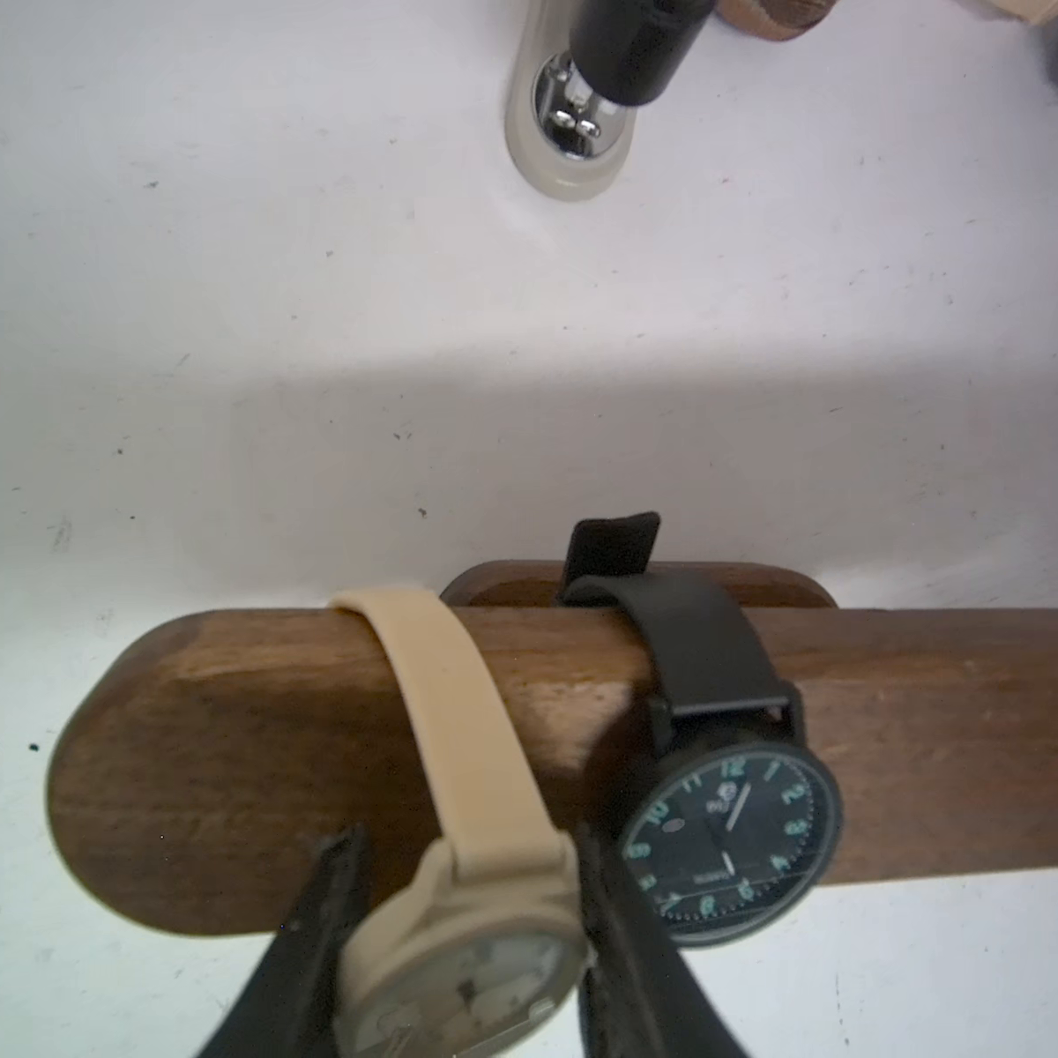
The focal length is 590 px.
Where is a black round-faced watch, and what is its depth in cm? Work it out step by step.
Position in the image: (727, 817)
Endpoints: (629, 770), (800, 697)
Span in pixels = √((800 - 629)² + (770 - 697)²) = 186 px
Physical span ≈ 2.8 cm
Depth = focal length × physical span / span in pixels = 590 × 2.8 / 186 = 8.9 cm
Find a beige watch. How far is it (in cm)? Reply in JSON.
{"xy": [463, 960], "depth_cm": 7.0}
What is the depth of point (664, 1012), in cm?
6.0
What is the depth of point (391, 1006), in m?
0.07
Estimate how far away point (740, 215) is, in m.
0.19
